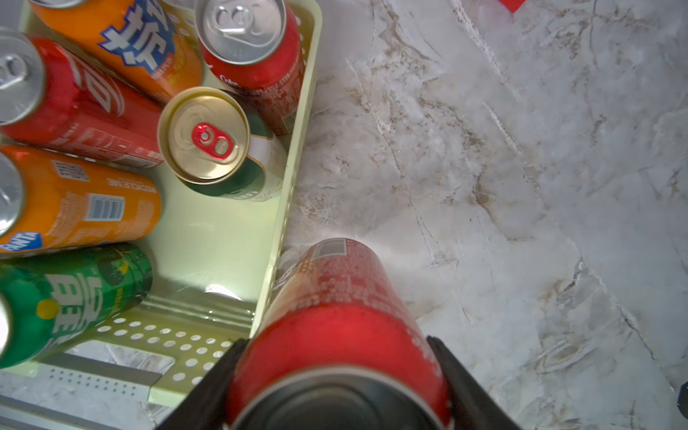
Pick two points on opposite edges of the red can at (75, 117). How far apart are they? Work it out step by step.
True size ≈ 5.8 cm
Edges: (67, 152), (88, 64)
Size in the image = √((88 − 67)² + (152 − 64)²) = 90 px
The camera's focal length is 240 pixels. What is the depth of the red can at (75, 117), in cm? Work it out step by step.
Depth = focal length × true size / size in the image = 240 × 5.8 / 90 = 15.5 cm
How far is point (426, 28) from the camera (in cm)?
26.7
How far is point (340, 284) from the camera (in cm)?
8.2
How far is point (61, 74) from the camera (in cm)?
14.7
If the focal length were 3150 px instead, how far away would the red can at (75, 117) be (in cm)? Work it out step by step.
Depth = focal length × true size / size in the image = 3150 × 5.8 / 90 = 203.0 cm
